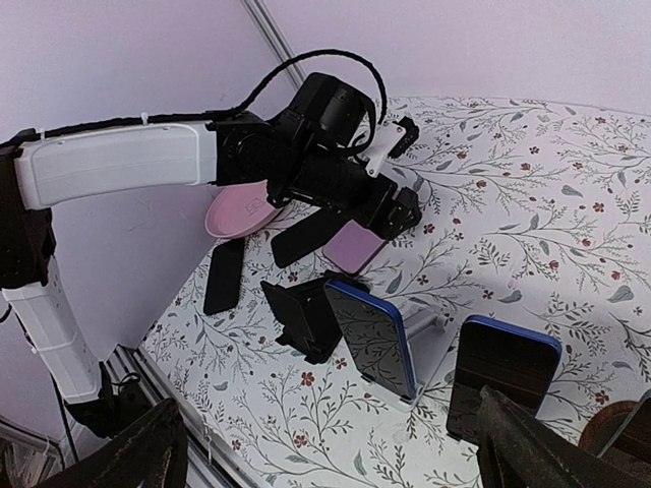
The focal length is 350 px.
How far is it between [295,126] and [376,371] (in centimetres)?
24.7

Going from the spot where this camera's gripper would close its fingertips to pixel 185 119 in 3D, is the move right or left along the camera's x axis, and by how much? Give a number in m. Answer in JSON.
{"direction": "left", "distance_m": 0.129}

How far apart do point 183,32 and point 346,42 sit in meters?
0.338

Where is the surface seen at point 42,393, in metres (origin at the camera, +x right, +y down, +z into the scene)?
(-0.567, 0.302, 0.480)

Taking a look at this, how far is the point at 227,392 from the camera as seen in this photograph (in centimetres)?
43.0

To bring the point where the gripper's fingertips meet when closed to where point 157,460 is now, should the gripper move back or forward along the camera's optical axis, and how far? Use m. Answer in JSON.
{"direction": "back", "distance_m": 0.017}

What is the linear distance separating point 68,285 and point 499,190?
29.17 inches

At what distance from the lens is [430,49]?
1.821ft

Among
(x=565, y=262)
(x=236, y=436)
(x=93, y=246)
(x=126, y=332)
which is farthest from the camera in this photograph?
(x=126, y=332)

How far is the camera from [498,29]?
17.61 inches

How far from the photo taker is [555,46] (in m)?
0.406

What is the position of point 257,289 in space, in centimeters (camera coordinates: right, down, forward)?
(-10.7, 7.3, 52.7)

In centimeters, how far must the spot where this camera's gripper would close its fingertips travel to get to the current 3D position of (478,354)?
15.6

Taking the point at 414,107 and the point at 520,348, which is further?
the point at 414,107

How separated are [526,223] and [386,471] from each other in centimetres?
33.1

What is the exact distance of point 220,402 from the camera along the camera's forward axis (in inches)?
16.69

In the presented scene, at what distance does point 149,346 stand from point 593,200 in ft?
2.443

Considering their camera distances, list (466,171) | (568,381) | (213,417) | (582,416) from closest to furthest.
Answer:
(582,416) → (568,381) → (213,417) → (466,171)

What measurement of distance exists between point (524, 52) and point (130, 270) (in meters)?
0.824

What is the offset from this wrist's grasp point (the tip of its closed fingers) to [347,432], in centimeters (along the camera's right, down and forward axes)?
(2.0, 15.2, 23.9)

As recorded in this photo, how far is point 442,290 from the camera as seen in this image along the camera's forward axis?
389 mm

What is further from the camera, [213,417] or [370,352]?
[213,417]

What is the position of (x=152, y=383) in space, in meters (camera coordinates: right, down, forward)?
(-0.295, 0.239, 0.501)

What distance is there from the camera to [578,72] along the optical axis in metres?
0.413

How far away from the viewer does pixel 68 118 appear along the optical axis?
1.504 ft

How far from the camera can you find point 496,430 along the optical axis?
3.13 inches
